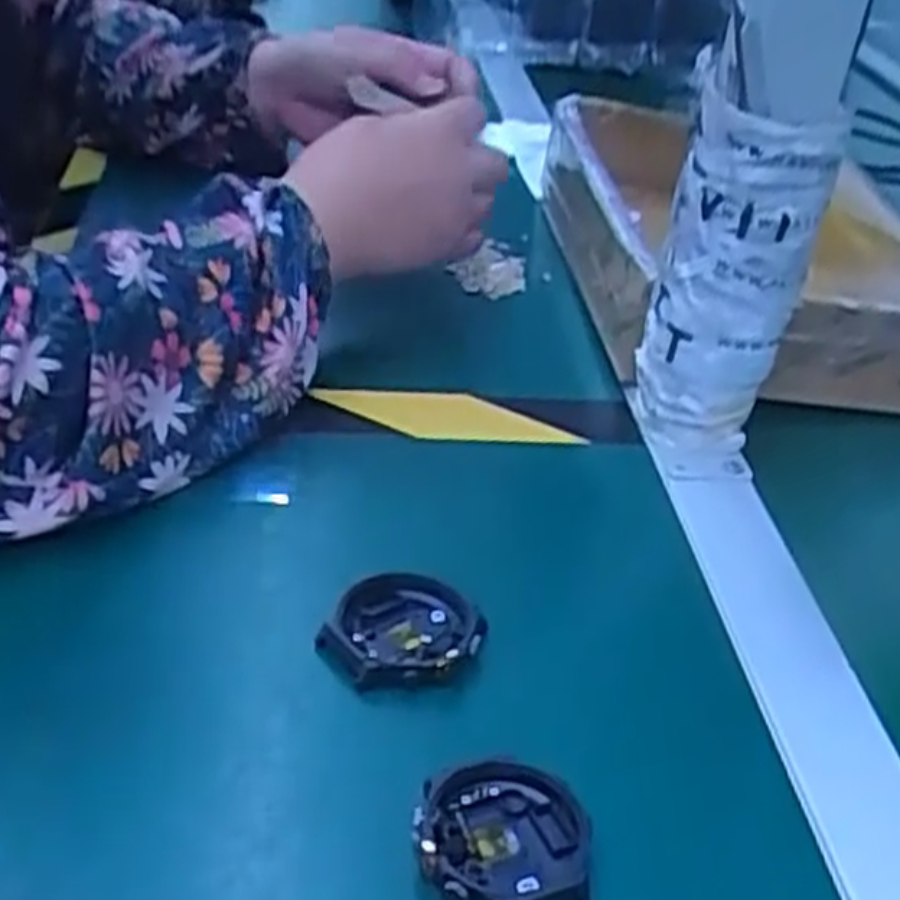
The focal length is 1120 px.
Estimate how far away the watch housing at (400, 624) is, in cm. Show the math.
Endpoints: (316, 635), (486, 635)
Physical size: about 6.0 cm
Size in pixels = 486 - 316 = 170 px
Depth = focal length * physical size / size in pixels = 1120 * 6.0 / 170 = 39.5 cm
